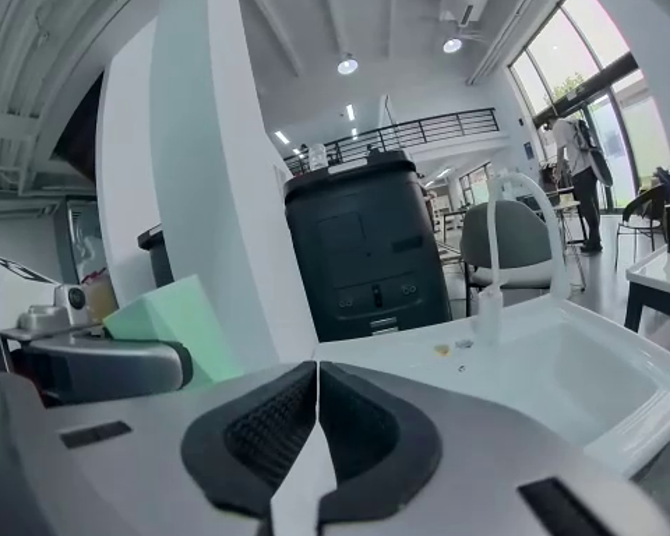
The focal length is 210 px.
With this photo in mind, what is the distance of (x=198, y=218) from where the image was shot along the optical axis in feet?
1.160

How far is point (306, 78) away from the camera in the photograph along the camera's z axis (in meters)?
4.307

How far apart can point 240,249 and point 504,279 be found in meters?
1.086

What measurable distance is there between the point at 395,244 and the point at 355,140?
6.214 metres

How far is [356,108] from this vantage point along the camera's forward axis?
17.136 feet

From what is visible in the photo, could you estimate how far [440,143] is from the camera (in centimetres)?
511.6

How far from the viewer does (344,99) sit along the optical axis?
16.438 ft

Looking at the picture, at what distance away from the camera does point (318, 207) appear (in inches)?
28.22

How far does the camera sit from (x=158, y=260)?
2.413 ft

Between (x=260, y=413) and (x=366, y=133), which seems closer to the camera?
(x=260, y=413)

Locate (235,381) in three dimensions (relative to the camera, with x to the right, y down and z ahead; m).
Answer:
(-0.043, 0.050, 0.080)

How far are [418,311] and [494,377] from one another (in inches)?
16.68

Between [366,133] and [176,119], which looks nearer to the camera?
[176,119]

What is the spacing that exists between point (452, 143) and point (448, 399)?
6993 millimetres

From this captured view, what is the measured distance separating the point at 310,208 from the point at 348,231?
0.513 ft

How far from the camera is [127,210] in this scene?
0.793 meters

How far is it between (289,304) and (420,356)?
0.331m

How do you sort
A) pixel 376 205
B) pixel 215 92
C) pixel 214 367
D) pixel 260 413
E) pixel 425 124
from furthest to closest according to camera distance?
1. pixel 425 124
2. pixel 376 205
3. pixel 215 92
4. pixel 214 367
5. pixel 260 413

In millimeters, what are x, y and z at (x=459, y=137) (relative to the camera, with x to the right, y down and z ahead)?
(3666, -3680, 4981)

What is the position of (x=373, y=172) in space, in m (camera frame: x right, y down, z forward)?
(0.135, -0.325, 0.673)

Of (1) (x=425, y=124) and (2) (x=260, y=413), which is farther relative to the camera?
(1) (x=425, y=124)

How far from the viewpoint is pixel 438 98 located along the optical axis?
4719 millimetres

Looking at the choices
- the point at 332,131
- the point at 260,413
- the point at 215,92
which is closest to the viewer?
the point at 260,413
